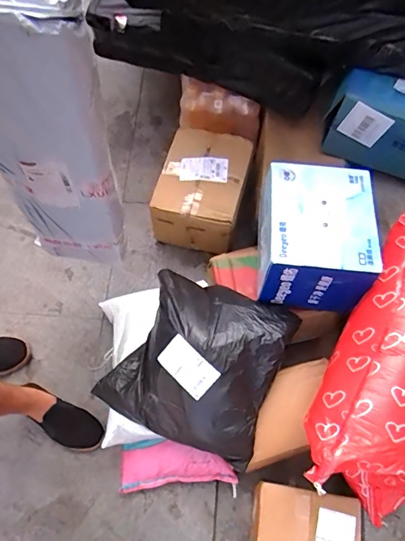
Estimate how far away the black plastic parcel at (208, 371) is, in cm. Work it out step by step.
Opposite edges: (94, 384), (252, 456)
True size ≈ 39.2 cm
Size in the image = √((252 - 94)² + (456 - 384)²) = 174 px
Focal length ≈ 430 px
Depth = focal length × true size / size in the image = 430 × 39.2 / 174 = 96.9 cm
